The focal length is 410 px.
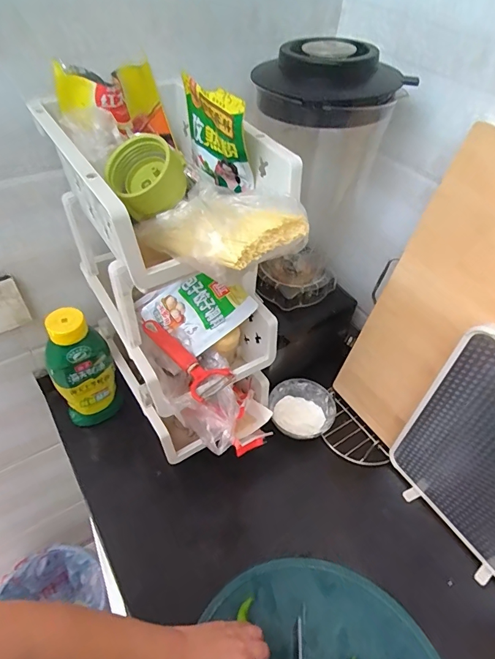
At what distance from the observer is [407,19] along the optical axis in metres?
0.570

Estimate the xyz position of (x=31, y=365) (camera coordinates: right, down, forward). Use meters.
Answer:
(-0.381, 0.065, 0.735)

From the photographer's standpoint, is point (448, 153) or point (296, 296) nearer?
point (448, 153)

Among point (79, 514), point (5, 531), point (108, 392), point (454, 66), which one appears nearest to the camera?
point (454, 66)

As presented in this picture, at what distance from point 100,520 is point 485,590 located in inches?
24.96

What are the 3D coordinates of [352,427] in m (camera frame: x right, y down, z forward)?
(0.199, 0.186, 0.781)

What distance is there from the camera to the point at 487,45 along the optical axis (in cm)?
49.4

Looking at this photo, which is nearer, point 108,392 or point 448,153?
point 448,153

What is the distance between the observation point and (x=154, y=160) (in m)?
0.419

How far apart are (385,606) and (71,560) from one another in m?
0.798

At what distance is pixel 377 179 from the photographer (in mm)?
660

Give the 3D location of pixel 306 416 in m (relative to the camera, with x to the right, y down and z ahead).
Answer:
(0.110, 0.163, 0.774)

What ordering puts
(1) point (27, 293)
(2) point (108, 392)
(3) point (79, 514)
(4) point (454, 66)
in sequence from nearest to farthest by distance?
(4) point (454, 66), (1) point (27, 293), (2) point (108, 392), (3) point (79, 514)

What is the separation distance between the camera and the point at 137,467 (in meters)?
0.770

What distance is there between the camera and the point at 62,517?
1.135 metres

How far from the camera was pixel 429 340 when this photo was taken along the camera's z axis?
63.2 cm

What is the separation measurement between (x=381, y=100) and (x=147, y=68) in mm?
294

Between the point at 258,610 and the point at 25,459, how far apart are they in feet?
1.963

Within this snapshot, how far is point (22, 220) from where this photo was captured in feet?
1.815

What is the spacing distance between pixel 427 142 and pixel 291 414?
496mm

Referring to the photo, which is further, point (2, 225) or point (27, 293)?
point (27, 293)

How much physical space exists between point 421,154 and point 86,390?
635 millimetres

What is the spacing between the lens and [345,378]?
79.1 cm
